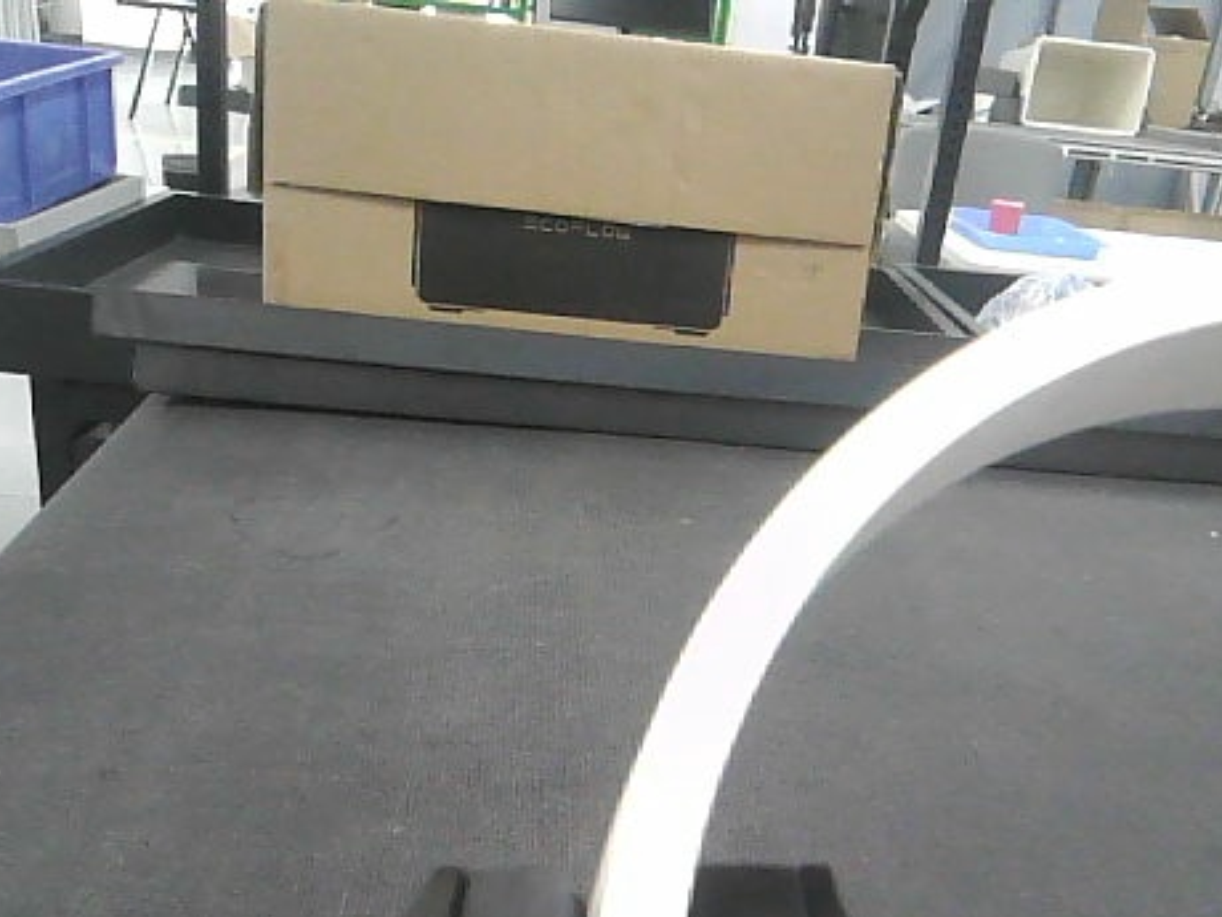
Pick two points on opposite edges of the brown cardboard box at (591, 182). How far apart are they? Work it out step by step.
Real span ≈ 45.2 cm
Opposite edges: (263, 148), (878, 213)
Span in the image = √((878 − 263)² + (213 − 148)²) = 618 px
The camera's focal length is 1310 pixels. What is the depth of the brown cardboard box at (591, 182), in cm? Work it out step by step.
Distance = focal length × real span / span in the image = 1310 × 45.2 / 618 = 95.8 cm
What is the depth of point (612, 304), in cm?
100.4
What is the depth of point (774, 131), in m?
0.963
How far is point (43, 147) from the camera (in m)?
1.577
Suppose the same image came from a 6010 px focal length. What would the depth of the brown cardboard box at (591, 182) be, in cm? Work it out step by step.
Distance = focal length × real span / span in the image = 6010 × 45.2 / 618 = 439.6 cm
